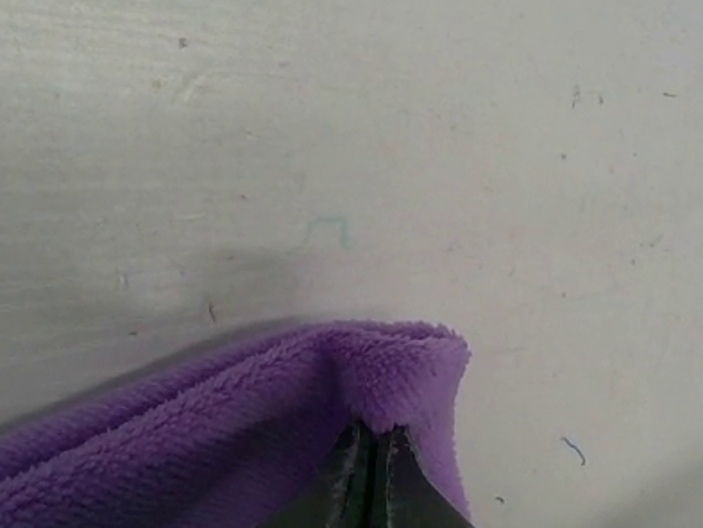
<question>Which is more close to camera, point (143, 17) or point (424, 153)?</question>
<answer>point (143, 17)</answer>
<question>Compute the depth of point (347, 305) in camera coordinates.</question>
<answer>18.5 cm</answer>
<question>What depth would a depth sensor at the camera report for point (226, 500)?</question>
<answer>14.5 cm</answer>
